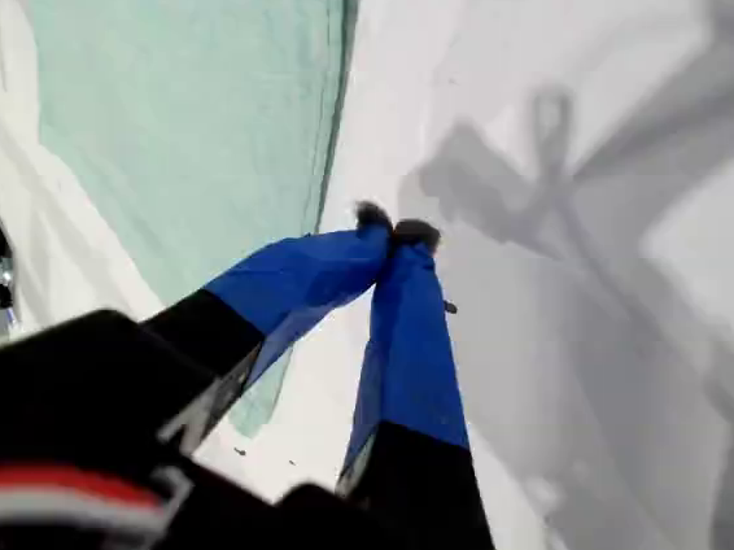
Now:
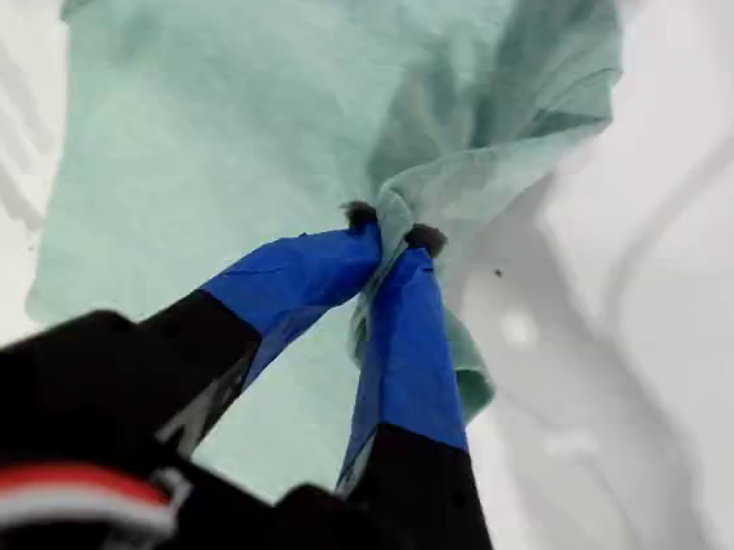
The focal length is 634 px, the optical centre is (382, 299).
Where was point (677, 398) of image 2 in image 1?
out of view
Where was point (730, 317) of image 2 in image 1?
out of view
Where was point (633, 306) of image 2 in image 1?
out of view
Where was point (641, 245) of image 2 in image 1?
out of view
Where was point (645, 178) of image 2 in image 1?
out of view
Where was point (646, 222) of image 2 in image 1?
out of view
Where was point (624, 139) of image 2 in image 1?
out of view
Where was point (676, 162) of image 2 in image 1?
out of view
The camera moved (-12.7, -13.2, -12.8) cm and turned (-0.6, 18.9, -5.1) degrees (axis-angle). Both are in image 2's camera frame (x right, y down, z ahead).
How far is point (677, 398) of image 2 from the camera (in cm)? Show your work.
In image 1: out of view, so can't triangulate
Depth by eye: about 24.6 cm
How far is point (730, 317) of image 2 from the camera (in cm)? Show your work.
In image 1: out of view, so can't triangulate
Depth by eye: about 22.5 cm
